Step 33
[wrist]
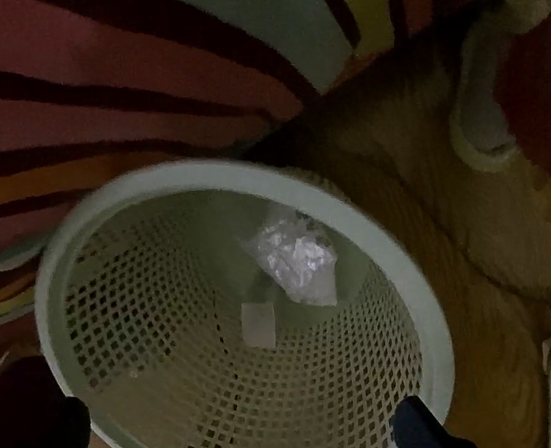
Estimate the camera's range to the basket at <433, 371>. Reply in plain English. Looks like 164 millimetres.
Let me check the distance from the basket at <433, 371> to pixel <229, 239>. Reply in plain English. I'd say 246 millimetres.
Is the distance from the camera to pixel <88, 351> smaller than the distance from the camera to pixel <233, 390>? Yes
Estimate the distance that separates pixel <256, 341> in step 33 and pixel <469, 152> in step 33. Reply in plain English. Somewhere around 294 millimetres.
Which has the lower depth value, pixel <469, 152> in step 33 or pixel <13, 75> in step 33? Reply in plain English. Pretty sure it's pixel <13, 75> in step 33.
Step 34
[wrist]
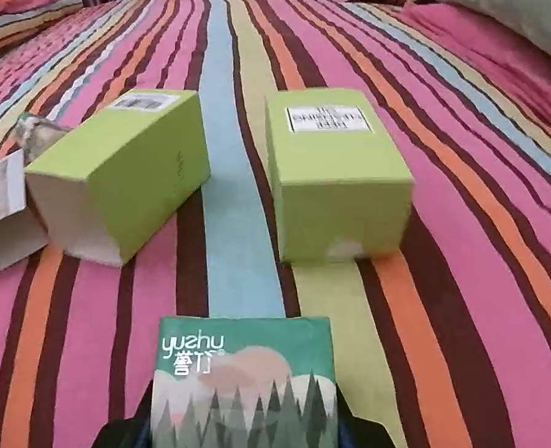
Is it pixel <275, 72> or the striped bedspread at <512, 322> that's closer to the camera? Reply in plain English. The striped bedspread at <512, 322> is closest.
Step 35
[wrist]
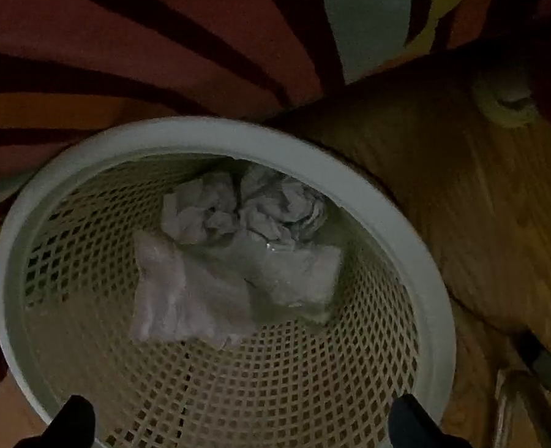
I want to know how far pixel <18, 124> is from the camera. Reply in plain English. That's 90 millimetres.
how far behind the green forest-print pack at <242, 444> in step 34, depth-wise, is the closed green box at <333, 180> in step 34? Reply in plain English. About 60 millimetres further away.
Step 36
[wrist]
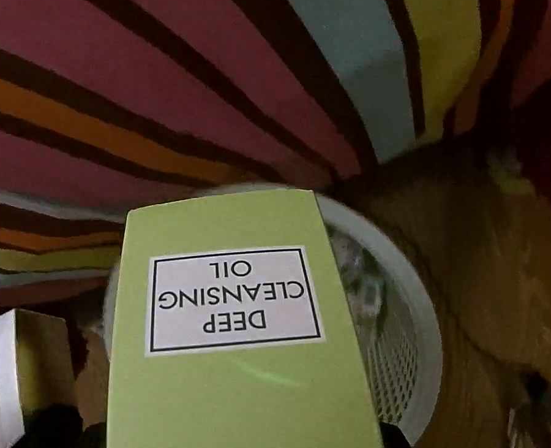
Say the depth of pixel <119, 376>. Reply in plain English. Somewhere near 68 millimetres.
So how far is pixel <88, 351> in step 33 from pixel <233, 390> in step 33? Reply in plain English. About 140 millimetres, straight-line.
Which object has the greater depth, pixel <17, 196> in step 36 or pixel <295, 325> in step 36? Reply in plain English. Pixel <17, 196> in step 36 is further away.
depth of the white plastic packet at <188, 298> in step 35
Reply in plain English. 275 millimetres, roughly.
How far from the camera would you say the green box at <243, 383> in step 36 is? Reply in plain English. Estimated at 68 millimetres.
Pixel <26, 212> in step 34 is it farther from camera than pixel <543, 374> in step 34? Yes
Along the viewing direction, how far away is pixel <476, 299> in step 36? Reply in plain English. Depth: 413 millimetres.
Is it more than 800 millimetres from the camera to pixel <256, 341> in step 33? No
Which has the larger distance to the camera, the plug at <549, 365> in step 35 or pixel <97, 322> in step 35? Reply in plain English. Farther: the plug at <549, 365> in step 35
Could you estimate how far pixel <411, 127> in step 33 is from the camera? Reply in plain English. 362 millimetres or so.
